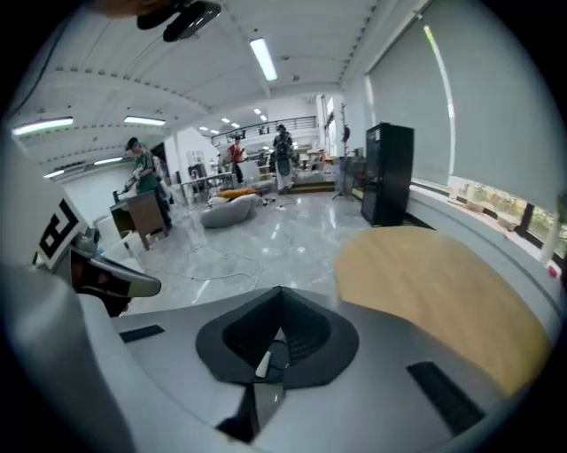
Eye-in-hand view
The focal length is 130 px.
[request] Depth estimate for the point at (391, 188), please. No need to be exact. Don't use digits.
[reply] One hundred ten centimetres
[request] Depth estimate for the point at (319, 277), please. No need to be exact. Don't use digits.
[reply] Eighty-two centimetres
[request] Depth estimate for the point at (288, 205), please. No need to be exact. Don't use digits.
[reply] Two hundred forty centimetres
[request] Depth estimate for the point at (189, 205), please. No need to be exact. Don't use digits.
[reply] Three hundred seventy-seven centimetres
